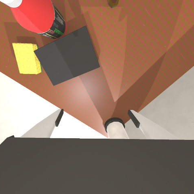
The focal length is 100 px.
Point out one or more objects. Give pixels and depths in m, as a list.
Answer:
- box (68, 56): 0.254 m
- bottle (38, 17): 0.154 m
- sponge (27, 58): 0.281 m
- nut (113, 4): 0.272 m

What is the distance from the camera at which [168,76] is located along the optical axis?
1.283 ft

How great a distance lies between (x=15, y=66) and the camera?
12.70 inches

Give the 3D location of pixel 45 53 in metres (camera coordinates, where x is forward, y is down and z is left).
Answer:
(0.245, -0.113, 0.135)

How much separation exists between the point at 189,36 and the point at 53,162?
0.479m

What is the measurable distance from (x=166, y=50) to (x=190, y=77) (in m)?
0.314

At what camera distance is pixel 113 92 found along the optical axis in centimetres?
39.9

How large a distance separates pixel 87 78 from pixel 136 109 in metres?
0.246

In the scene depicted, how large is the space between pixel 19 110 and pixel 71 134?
0.687 metres

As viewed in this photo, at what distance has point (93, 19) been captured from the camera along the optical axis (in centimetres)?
29.2

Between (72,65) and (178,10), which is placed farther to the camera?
(178,10)

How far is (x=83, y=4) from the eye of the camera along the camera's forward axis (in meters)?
0.275

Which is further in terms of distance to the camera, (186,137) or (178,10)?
(186,137)

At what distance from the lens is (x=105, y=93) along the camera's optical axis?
0.397 m

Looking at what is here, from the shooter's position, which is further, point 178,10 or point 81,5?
point 178,10

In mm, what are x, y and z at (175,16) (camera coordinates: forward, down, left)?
(312, -237, -226)

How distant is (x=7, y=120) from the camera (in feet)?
3.642

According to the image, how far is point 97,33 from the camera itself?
12.13 inches
